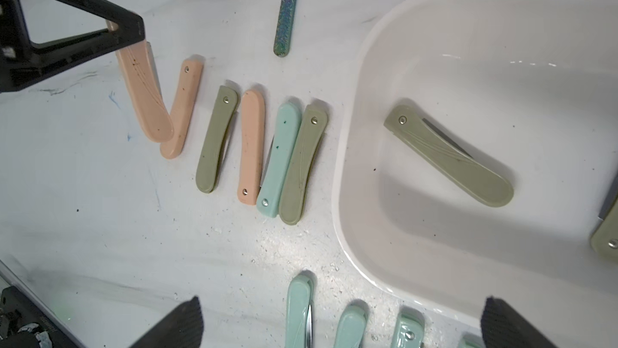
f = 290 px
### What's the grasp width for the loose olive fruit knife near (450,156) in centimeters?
2 cm.

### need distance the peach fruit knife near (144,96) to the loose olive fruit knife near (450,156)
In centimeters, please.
24 cm.

